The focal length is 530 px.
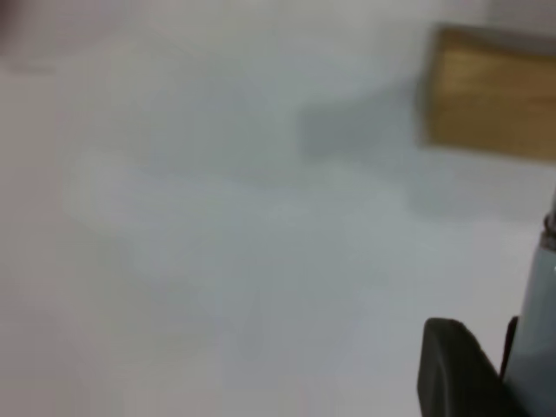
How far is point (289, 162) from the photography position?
0.707ft

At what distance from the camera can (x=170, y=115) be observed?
0.702ft

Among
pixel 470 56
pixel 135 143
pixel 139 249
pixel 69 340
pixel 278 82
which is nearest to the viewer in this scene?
pixel 470 56

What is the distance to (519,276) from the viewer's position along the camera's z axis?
0.22 metres

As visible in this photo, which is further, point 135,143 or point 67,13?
point 135,143

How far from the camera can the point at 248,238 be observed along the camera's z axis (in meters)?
0.24

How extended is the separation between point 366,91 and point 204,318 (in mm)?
143

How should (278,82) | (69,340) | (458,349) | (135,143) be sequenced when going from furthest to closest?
1. (69,340)
2. (135,143)
3. (278,82)
4. (458,349)

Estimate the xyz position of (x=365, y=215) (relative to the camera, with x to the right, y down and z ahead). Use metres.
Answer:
(0.038, 0.001, 0.221)

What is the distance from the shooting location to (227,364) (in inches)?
11.20

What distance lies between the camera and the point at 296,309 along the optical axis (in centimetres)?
25.5

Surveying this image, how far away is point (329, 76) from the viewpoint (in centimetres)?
19.3

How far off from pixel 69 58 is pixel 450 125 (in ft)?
0.48

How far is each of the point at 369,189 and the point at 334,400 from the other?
0.417ft

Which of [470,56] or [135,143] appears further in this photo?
[135,143]

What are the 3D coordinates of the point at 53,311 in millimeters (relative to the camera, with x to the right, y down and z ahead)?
(-120, 54, 290)

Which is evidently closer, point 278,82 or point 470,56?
point 470,56

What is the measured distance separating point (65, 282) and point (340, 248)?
14.6 centimetres

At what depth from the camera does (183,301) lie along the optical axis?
0.877 ft

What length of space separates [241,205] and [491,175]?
4.00 inches

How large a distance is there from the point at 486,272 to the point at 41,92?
19.9 cm

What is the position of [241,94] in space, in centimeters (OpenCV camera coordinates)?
(-1.2, -4.6, 20.3)

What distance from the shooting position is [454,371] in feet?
0.32
